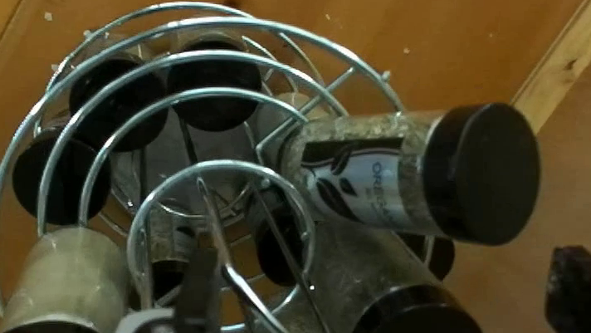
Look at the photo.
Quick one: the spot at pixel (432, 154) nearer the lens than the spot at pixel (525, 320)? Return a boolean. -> True
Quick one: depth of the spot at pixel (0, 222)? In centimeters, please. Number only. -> 36.8
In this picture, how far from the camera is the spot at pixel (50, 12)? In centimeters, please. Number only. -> 34.3
